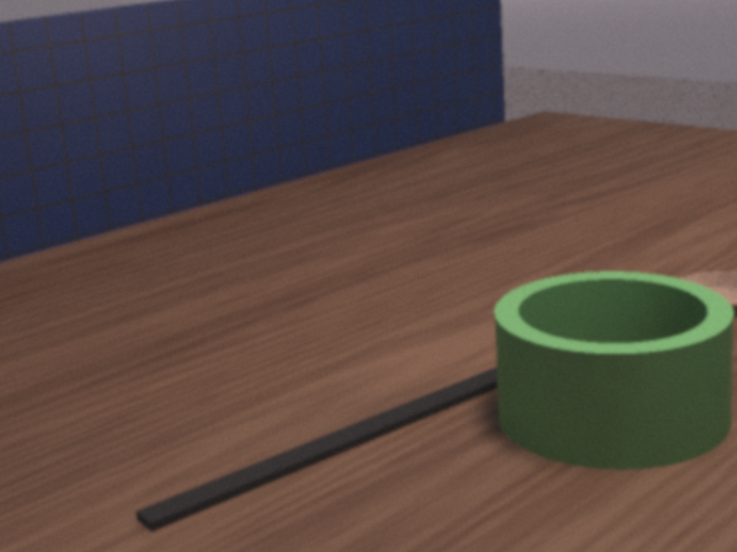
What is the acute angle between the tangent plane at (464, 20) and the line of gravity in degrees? ~0°
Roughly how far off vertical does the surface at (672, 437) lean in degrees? ~0°
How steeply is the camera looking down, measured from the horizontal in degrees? ~18°
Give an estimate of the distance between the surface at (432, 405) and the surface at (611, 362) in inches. ~4 inches
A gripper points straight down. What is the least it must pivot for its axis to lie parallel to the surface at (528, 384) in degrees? ~0°
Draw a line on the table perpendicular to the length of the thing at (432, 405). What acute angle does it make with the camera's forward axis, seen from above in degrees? ~38°
